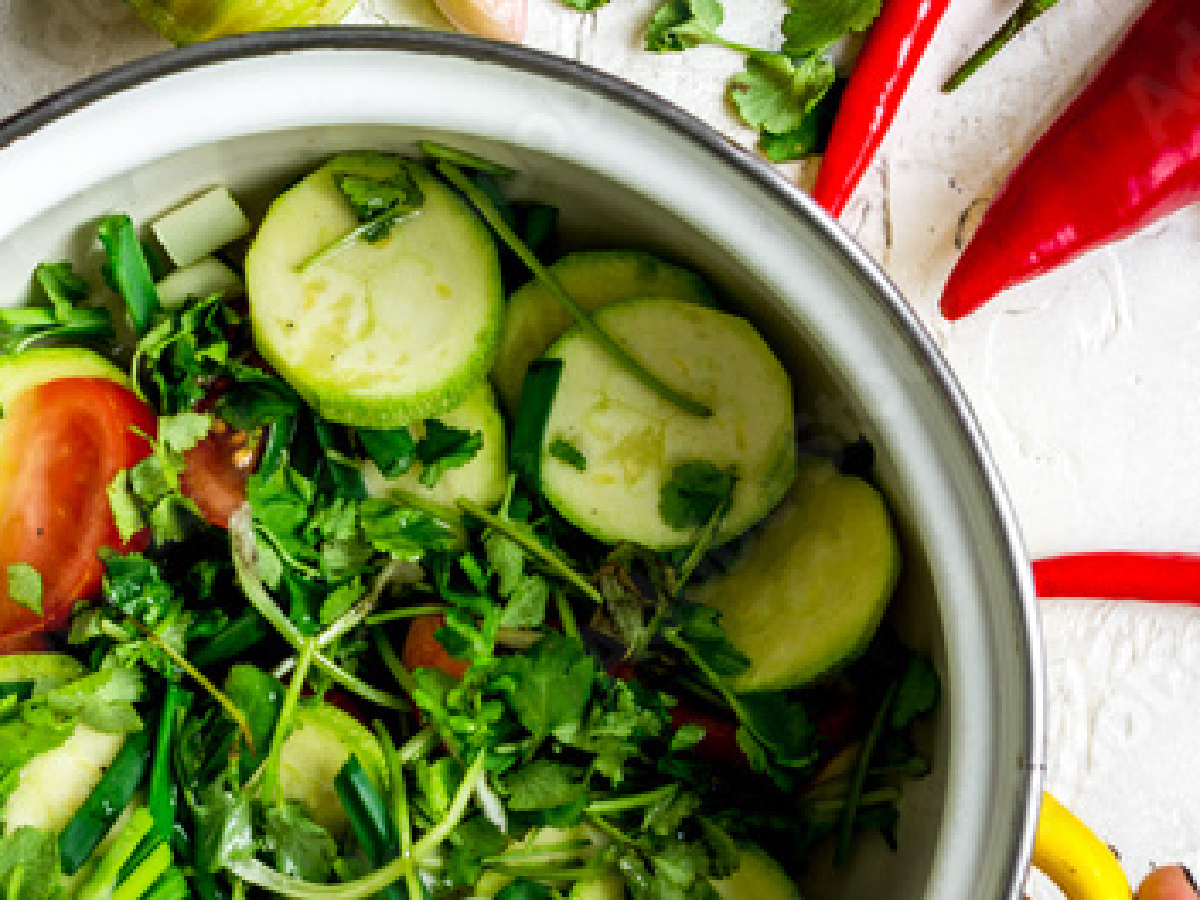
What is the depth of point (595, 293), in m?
0.586
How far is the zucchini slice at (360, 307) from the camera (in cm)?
57.9
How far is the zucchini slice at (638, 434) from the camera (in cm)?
58.3
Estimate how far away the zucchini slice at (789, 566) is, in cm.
57.5
